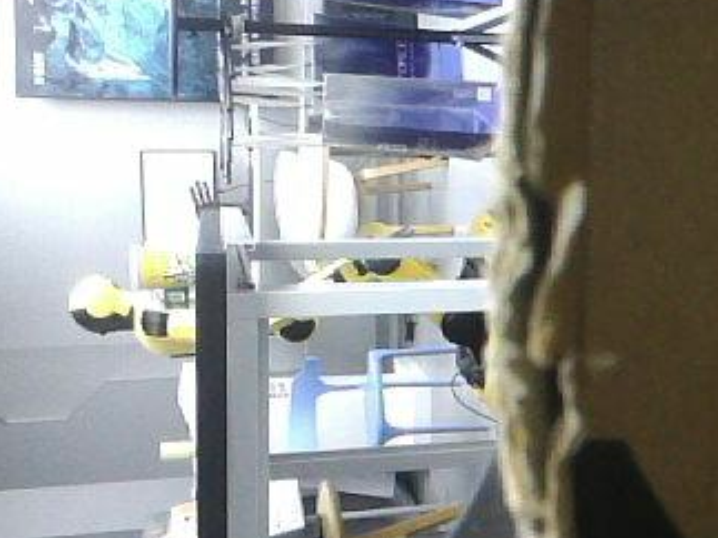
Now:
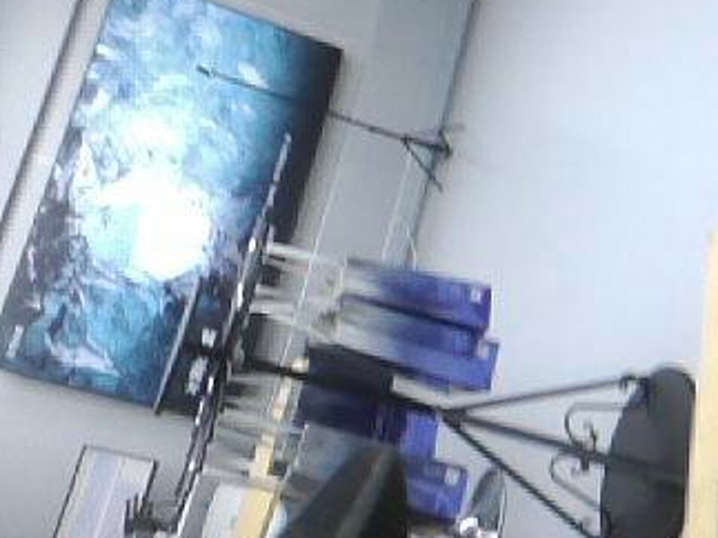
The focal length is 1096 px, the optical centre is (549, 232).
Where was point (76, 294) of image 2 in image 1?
[80, 9]
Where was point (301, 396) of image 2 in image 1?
[316, 50]
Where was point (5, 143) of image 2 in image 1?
out of view
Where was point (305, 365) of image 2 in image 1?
[320, 20]
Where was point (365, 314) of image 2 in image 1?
out of view
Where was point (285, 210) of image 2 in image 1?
out of view
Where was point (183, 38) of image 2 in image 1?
out of view
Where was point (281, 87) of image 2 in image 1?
out of view
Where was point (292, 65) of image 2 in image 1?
out of view
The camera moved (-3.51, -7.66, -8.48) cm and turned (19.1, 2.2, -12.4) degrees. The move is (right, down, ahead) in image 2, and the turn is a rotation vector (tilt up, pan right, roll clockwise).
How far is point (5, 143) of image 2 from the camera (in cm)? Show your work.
Same point in image 1: out of view, so can't triangulate
Estimated depth ≈ 549.5 cm
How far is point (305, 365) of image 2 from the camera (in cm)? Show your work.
Same point in image 1: (320, 20)
Lens distortion: small
Corrected for the turn = (320, 20) rotated by (-19.1, -2.2, 12.4) degrees = (291, 337)
Disparity in y = 337 - 365 = -28 px
Pixels from centre = 337 - 232 = 105 px
Depth = (focal length × move down - pixels from centre × move ahead) / disparity = (1096 × (-7.66) - 105 × (-8.48)) / (-28) = (-8395.36 - (-890.4)) / (-28) = -7504.96 / (-28) = 268.0 cm
